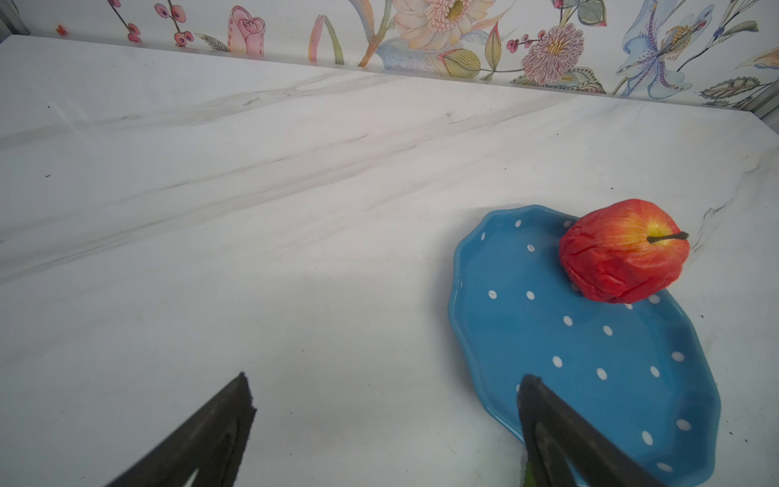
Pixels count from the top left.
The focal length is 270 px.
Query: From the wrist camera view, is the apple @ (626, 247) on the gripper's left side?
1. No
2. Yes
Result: 1
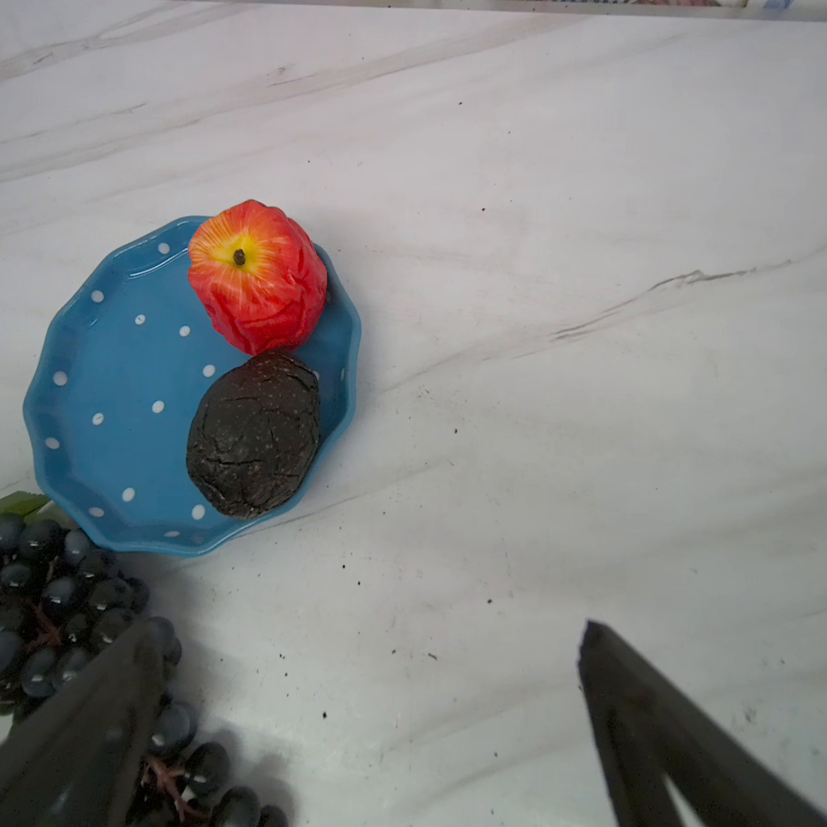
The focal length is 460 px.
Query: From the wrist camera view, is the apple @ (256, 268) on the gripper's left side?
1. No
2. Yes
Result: 2
